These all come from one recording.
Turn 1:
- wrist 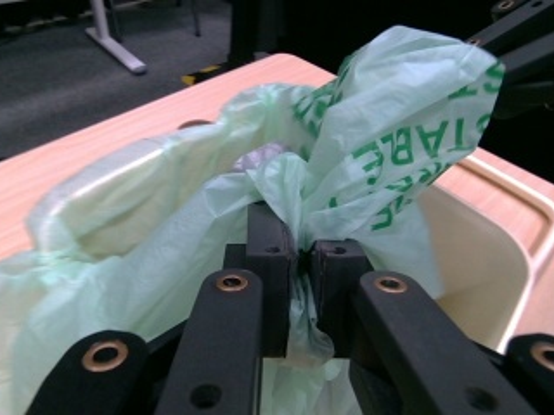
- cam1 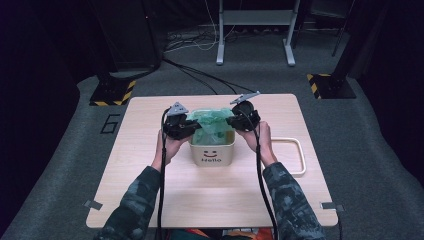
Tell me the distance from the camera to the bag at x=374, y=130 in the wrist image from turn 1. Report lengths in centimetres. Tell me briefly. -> Roughly 10.5 centimetres.
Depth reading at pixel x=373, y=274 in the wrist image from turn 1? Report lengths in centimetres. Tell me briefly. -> That's 8.0 centimetres.
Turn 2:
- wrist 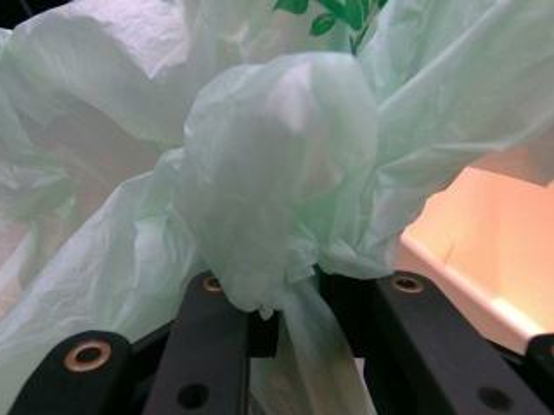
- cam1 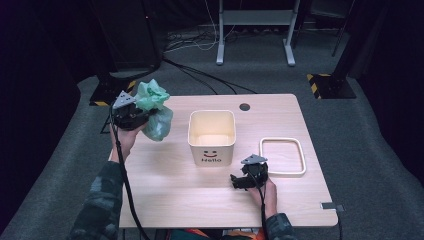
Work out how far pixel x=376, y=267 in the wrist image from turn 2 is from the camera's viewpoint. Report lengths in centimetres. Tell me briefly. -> 7.7 centimetres, roughly.
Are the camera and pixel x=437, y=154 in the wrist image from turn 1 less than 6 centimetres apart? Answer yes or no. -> no
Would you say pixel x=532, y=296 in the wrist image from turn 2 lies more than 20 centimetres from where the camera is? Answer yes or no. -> yes
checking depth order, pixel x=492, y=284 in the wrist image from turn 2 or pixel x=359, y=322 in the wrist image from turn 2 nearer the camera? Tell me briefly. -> pixel x=359, y=322 in the wrist image from turn 2
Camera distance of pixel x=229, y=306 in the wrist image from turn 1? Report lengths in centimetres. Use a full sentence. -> Pixel x=229, y=306 in the wrist image from turn 1 sits about 6.6 centimetres away.
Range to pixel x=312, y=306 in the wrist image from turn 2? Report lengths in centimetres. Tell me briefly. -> Estimated at 7.9 centimetres.
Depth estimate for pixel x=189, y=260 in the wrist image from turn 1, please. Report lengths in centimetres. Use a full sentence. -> The camera is 11.6 centimetres from pixel x=189, y=260 in the wrist image from turn 1.
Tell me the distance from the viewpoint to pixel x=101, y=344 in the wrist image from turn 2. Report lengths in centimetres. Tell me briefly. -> Around 6.1 centimetres.
